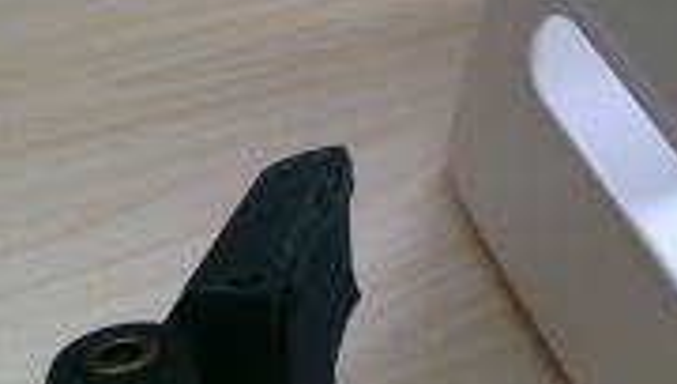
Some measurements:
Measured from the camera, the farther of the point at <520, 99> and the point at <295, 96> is the point at <295, 96>.
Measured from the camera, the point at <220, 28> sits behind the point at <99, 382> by 10.1 inches.
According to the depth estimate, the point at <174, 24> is 12.8 inches from the camera.
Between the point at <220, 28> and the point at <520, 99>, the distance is 5.9 inches.
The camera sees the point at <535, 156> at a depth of 8.5 inches.
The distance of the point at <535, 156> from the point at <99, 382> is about 6.5 inches.
